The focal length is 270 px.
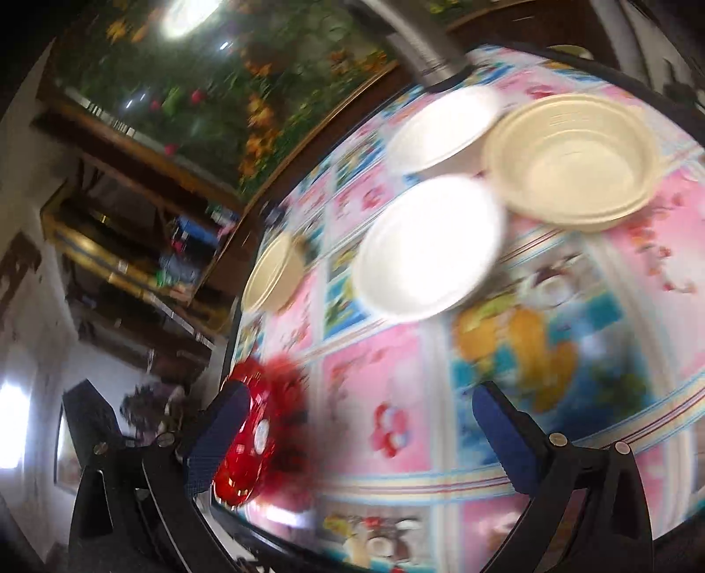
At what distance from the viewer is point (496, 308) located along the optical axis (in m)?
0.179

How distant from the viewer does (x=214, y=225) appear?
156.4 cm

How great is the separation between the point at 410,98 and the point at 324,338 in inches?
21.02

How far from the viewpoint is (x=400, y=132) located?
295 millimetres

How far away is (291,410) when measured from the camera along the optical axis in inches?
11.85

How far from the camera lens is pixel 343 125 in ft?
3.661

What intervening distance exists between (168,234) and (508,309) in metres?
2.364

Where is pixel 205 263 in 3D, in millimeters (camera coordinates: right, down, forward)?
(-1106, -284, 1701)

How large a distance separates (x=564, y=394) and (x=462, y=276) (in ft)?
0.406

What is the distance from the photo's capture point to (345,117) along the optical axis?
108.3 centimetres

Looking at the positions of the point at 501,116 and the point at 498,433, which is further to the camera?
the point at 501,116

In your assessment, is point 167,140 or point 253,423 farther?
point 167,140

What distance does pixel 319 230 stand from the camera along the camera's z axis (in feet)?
1.493

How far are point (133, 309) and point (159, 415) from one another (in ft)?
5.653

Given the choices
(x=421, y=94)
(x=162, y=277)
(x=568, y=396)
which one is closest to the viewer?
(x=568, y=396)

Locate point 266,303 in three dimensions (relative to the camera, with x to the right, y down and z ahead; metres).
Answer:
(-0.142, 0.001, 0.399)

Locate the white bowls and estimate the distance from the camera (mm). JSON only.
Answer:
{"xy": [430, 247], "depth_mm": 251}

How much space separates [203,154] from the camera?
121.4 centimetres
